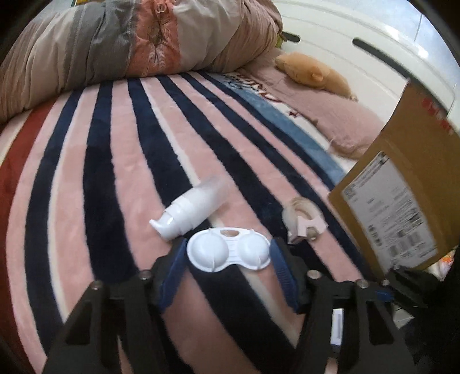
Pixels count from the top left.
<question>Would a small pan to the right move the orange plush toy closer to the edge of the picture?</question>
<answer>no</answer>
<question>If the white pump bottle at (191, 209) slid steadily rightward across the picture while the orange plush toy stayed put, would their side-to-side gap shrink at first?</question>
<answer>yes</answer>
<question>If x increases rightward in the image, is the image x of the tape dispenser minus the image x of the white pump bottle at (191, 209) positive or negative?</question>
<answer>positive</answer>
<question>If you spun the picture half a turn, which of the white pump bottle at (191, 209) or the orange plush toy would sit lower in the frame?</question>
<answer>the orange plush toy</answer>
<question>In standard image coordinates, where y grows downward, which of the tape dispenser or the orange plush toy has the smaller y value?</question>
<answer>the orange plush toy</answer>
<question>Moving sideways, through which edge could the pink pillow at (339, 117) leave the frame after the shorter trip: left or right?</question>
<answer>right</answer>
